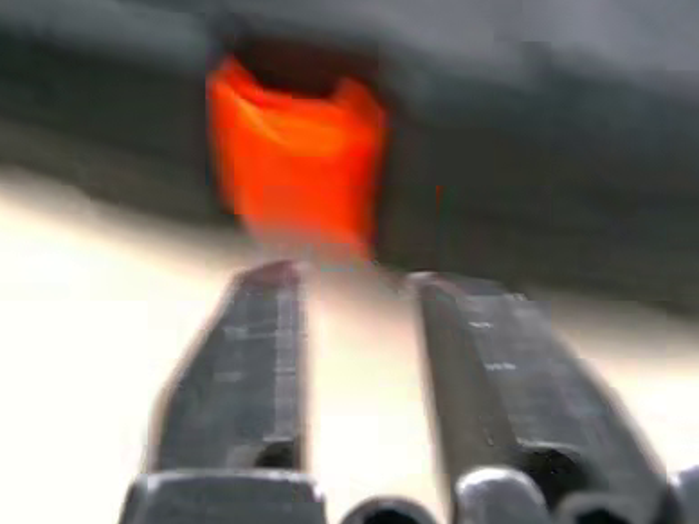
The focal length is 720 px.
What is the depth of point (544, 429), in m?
0.068
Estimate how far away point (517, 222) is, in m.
0.147
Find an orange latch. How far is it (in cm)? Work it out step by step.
Position in the image: (298, 159)
Endpoints: (215, 143), (377, 171)
Span in the image = √((377 − 215)² + (171 − 143)²) = 164 px
Actual span ≈ 3.5 cm
Depth = focal length × actual span ÷ span in the image = 720 × 3.5 ÷ 164 = 15.4 cm
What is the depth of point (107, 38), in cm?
14.6
